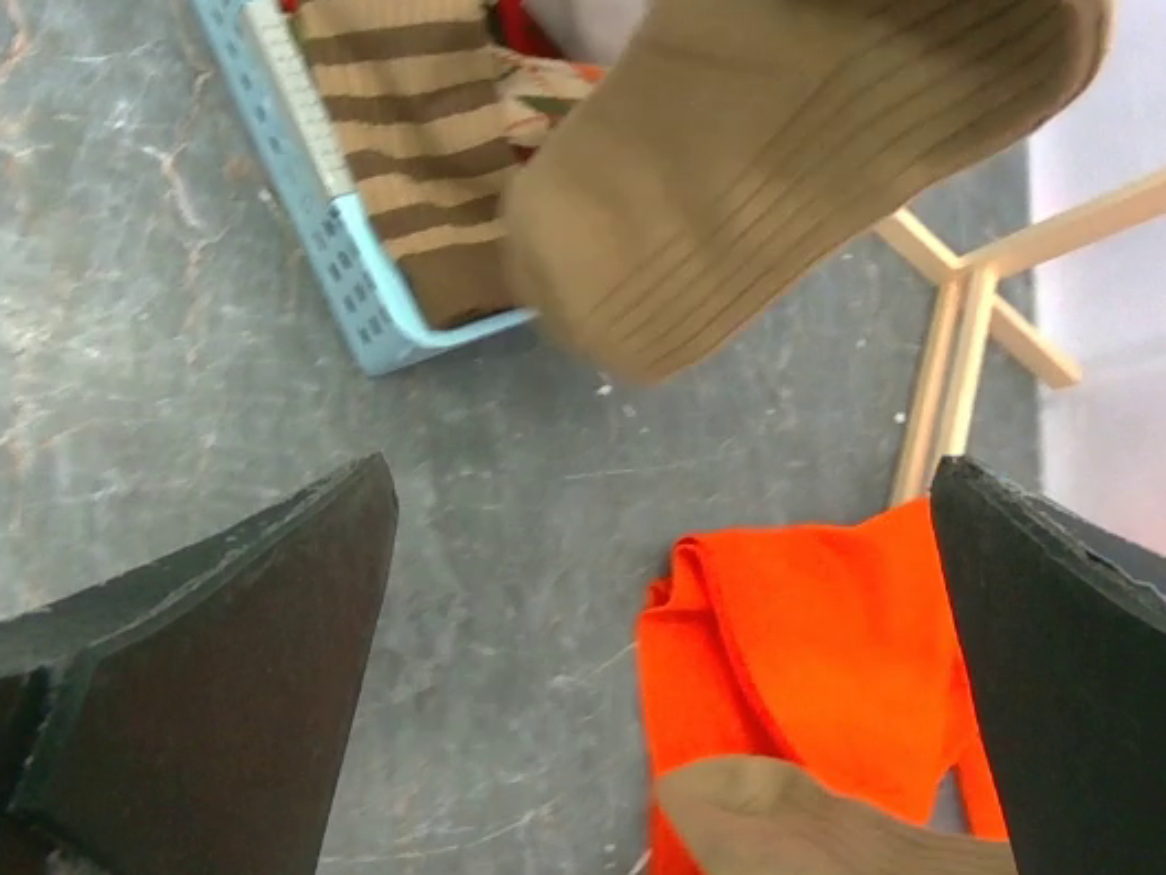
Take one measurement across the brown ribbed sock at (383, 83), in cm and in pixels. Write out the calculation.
Real span ≈ 6.6 cm
Edge pixels: (318, 86), (496, 79)
Span in the image = √((496 - 318)² + (86 - 79)²) = 178 px
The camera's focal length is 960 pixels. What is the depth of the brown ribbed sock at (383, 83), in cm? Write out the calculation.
Distance from the camera = focal length · real span / span in the image = 960 · 6.6 / 178 = 35.6 cm
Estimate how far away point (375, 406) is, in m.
0.416
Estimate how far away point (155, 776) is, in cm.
8.1
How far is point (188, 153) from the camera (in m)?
0.397
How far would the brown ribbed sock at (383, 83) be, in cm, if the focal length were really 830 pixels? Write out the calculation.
Distance from the camera = focal length · real span / span in the image = 830 · 6.6 / 178 = 30.8 cm
